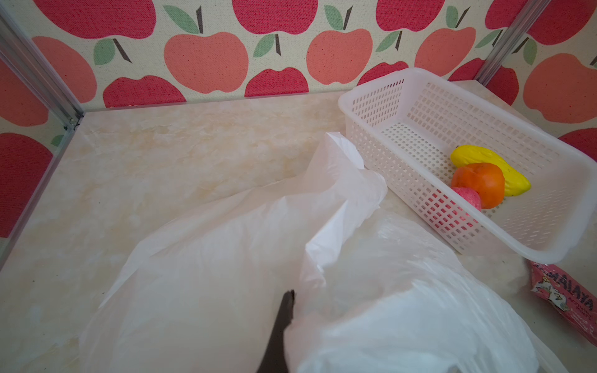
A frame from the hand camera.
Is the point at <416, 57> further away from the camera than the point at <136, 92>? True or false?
true
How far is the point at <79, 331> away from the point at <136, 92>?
48.0 cm
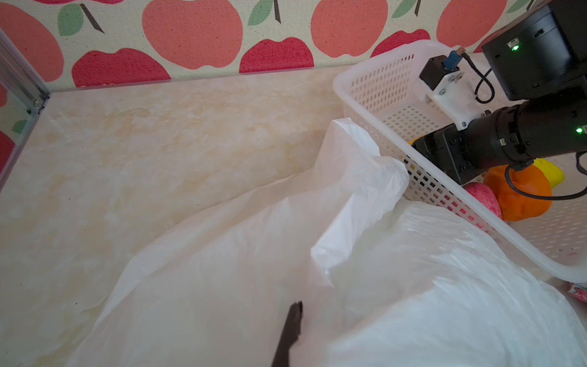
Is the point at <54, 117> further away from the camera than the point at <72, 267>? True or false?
true
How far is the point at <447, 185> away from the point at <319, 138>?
23.2 cm
